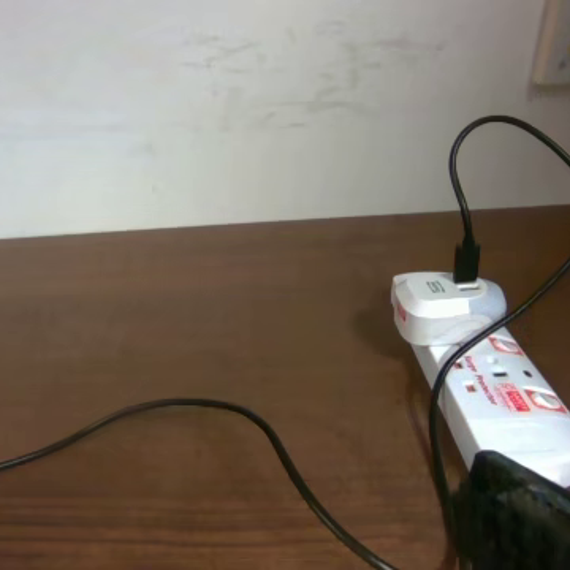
Is the gripper going to be short of the white adapter at column 507, row 414 even after moving 30cm in the direction it points? (yes/no) No
Lateral shift needed to align the end effector with the white adapter at column 507, row 414? No need to be exact. Right 16cm
